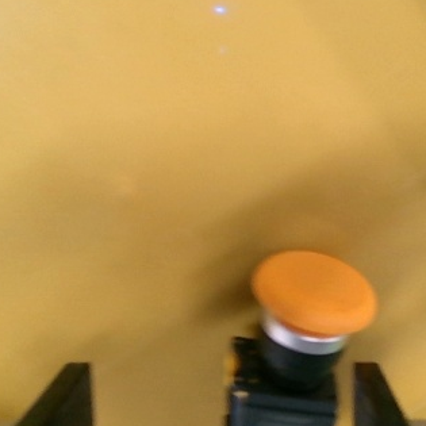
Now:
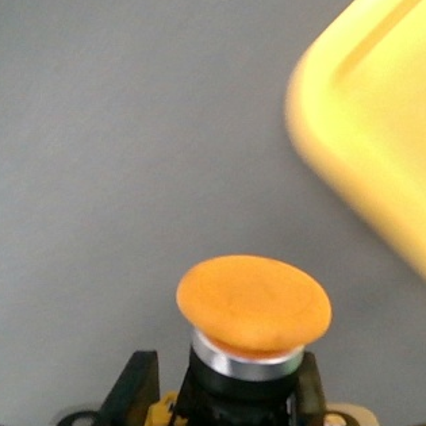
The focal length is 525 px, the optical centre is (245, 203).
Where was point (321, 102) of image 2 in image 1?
out of view
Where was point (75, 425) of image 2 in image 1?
on the gripper
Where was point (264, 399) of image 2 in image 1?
moved
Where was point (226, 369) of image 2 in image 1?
moved
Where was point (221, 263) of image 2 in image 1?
moved
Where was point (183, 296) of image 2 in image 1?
moved
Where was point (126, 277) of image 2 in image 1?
out of view
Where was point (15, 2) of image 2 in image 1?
out of view
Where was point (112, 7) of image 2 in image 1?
out of view
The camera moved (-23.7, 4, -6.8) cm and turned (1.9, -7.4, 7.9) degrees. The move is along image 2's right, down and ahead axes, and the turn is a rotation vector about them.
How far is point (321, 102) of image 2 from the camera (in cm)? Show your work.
Match in image 1: out of view, so can't triangulate
Estimated depth ≈ 22.3 cm
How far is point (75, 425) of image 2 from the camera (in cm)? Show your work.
Match in image 1: it moves with the camera, so can't triangulate
Estimated depth ≈ 11.7 cm
